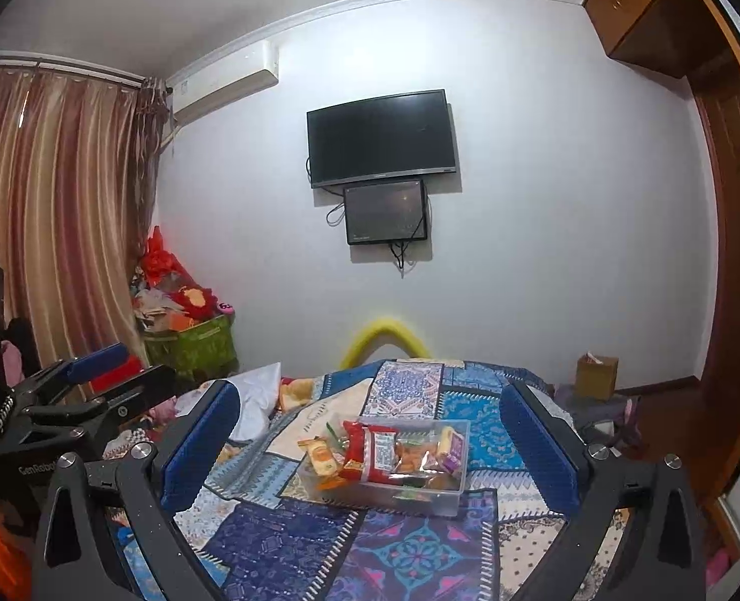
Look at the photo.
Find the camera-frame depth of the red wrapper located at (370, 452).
Approx. 42.5 cm
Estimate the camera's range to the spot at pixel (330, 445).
Approx. 47.6 cm
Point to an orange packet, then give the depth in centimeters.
(322, 459), 41.8 cm
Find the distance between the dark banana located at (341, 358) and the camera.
I can't tell, because I don't see any dark banana.
